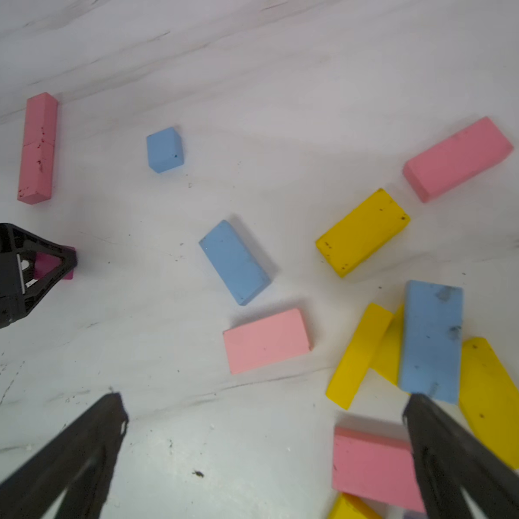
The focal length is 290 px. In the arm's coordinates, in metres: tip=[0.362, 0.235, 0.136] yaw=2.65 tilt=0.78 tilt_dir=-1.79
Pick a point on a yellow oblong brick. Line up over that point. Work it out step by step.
Yellow oblong brick: at (379, 219)
Going straight down, the gripper lands at: (306, 374)
Error right in the image: about 0.057 m
Error up in the image: about 0.099 m
Image right, in the arm's axes = (cos(yaw), sin(yaw)) = (cos(2.65), sin(2.65)) = (-0.882, 0.472)
Image up, in the arm's axes = (-sin(yaw), cos(yaw)) = (-0.472, -0.882)
Move = error right * image right + error up * image up = 0.057 * (-0.882, 0.472) + 0.099 * (-0.472, -0.882) = (-0.097, -0.060) m
New position = tip + move = (0.362, 0.235) + (-0.097, -0.060) = (0.265, 0.175) m
Length of the move = sqrt((-0.097)^2 + (-0.060)^2) = 0.114 m
Lined up before the move (within 0.02 m)? 0.114 >= 0.02, so no
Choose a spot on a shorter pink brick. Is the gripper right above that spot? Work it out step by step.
Shorter pink brick: at (373, 466)
Going straight down, the gripper lands at: (306, 374)
Error right in the image: about 0.040 m
Error up in the image: about -0.045 m
Image right, in the arm's axes = (cos(yaw), sin(yaw)) = (cos(2.65), sin(2.65)) = (-0.882, 0.472)
Image up, in the arm's axes = (-sin(yaw), cos(yaw)) = (-0.472, -0.882)
Move = error right * image right + error up * image up = 0.040 * (-0.882, 0.472) + (-0.045) * (-0.472, -0.882) = (-0.014, 0.059) m
New position = tip + move = (0.362, 0.235) + (-0.014, 0.059) = (0.348, 0.294) m
Length of the move = sqrt((-0.014)^2 + 0.059^2) = 0.061 m
Lined up (within 0.02 m)? 0.061 >= 0.02, so no
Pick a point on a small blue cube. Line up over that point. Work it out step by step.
Small blue cube: at (165, 155)
Going straight down, the gripper lands at: (306, 374)
Error right in the image: about -0.119 m
Error up in the image: about 0.173 m
Image right, in the arm's axes = (cos(yaw), sin(yaw)) = (cos(2.65), sin(2.65)) = (-0.882, 0.472)
Image up, in the arm's axes = (-sin(yaw), cos(yaw)) = (-0.472, -0.882)
Move = error right * image right + error up * image up = -0.119 * (-0.882, 0.472) + 0.173 * (-0.472, -0.882) = (0.023, -0.209) m
New position = tip + move = (0.362, 0.235) + (0.023, -0.209) = (0.385, 0.026) m
Length of the move = sqrt(0.023^2 + (-0.209)^2) = 0.210 m
Lined up before the move (within 0.02 m)? 0.210 >= 0.02, so no
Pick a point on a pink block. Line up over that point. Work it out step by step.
Pink block: at (477, 148)
Going straight down, the gripper lands at: (306, 374)
Error right in the image: about 0.124 m
Error up in the image: about 0.140 m
Image right, in the arm's axes = (cos(yaw), sin(yaw)) = (cos(2.65), sin(2.65)) = (-0.882, 0.472)
Image up, in the arm's axes = (-sin(yaw), cos(yaw)) = (-0.472, -0.882)
Move = error right * image right + error up * image up = 0.124 * (-0.882, 0.472) + 0.140 * (-0.472, -0.882) = (-0.175, -0.065) m
New position = tip + move = (0.362, 0.235) + (-0.175, -0.065) = (0.187, 0.170) m
Length of the move = sqrt((-0.175)^2 + (-0.065)^2) = 0.187 m
Lined up before the move (within 0.02 m)? 0.187 >= 0.02, so no
